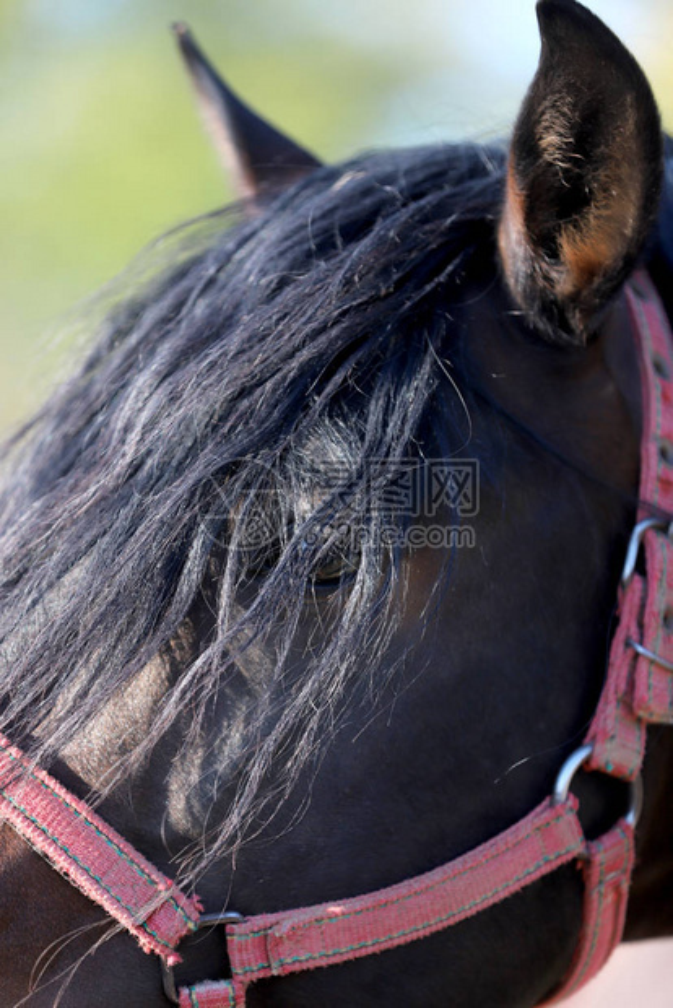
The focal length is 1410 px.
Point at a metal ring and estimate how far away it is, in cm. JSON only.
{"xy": [571, 774], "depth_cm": 65.6}
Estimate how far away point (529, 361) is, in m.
0.678
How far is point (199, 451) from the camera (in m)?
0.635
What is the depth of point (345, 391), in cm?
65.2
